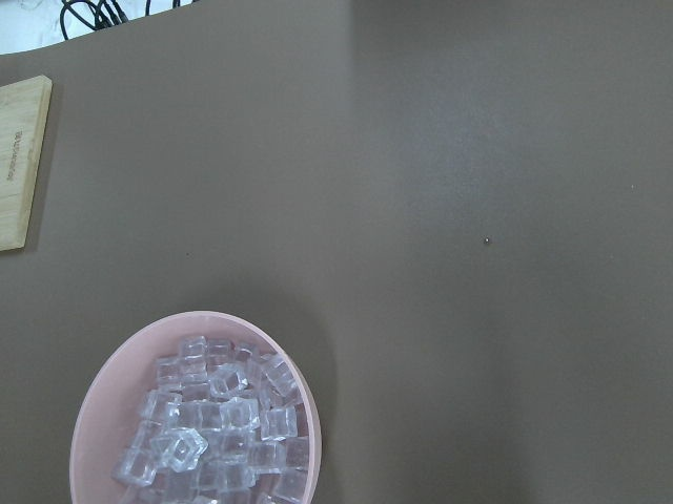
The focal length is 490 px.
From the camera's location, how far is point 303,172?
50.4 centimetres

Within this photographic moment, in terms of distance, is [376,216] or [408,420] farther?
[376,216]

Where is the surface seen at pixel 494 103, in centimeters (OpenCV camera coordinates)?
(15.0, -14.1, 46.5)

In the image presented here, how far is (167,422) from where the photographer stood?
0.393 m

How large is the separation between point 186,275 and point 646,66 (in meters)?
0.480

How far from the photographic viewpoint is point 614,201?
40.7 cm

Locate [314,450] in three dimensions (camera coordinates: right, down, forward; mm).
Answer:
(-15, 136, 329)

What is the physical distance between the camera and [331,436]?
1.365ft

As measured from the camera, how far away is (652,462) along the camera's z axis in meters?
0.346

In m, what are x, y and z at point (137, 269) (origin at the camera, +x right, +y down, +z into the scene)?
(-0.218, 0.020, 0.529)

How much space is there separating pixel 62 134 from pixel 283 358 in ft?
1.577

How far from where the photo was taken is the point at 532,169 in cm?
43.5

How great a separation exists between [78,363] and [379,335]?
326mm

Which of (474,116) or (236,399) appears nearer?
(236,399)

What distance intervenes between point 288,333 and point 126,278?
0.203 metres

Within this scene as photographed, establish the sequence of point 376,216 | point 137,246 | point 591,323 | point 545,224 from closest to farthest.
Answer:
point 591,323, point 545,224, point 376,216, point 137,246

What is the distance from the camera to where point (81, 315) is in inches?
20.97

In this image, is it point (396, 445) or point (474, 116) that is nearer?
point (396, 445)

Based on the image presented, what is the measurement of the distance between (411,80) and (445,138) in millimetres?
78

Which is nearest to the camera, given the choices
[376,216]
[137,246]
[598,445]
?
[598,445]

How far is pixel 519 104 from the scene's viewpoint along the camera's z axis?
457 mm

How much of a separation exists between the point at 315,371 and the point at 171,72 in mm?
413

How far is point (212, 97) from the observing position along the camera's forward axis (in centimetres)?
57.1
